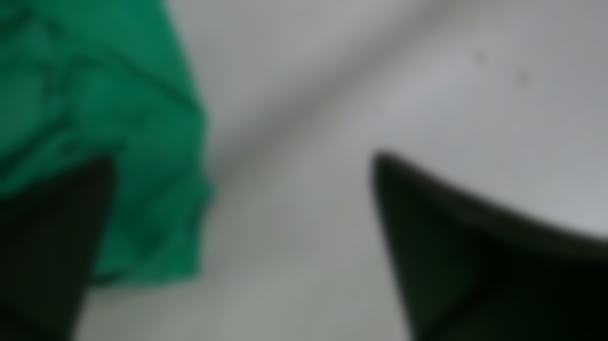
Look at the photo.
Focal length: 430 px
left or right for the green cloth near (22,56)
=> left
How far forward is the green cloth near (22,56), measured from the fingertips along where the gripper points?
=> 13.3 cm
